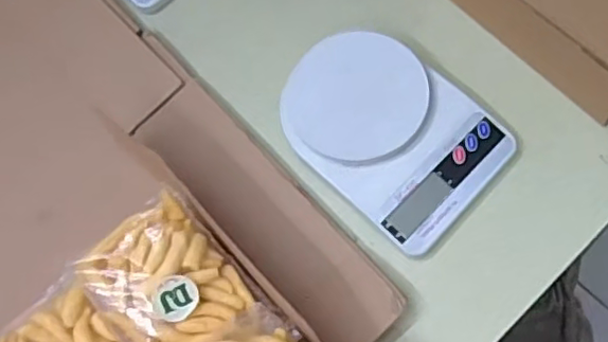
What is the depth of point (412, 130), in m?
0.489
